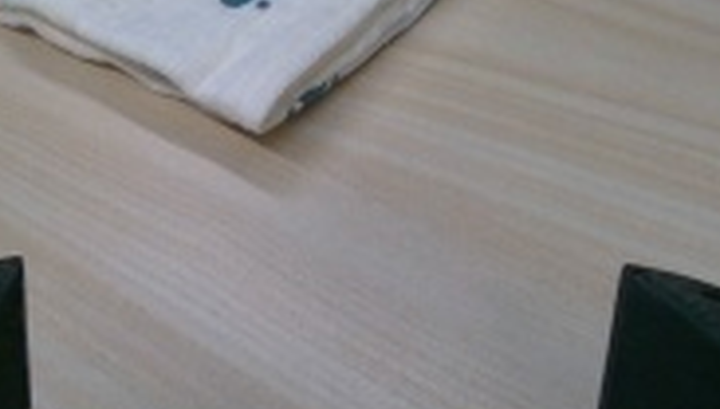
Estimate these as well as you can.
- So how far away from us is pixel (375, 336) in this picture in cm?
= 16
- Say which is more distant from the camera: pixel (356, 395) or pixel (706, 151).
= pixel (706, 151)
- How far from the camera would you say pixel (521, 37) is in cm?
= 21
- Depth estimate for pixel (521, 167), please. In cm, please.
= 18
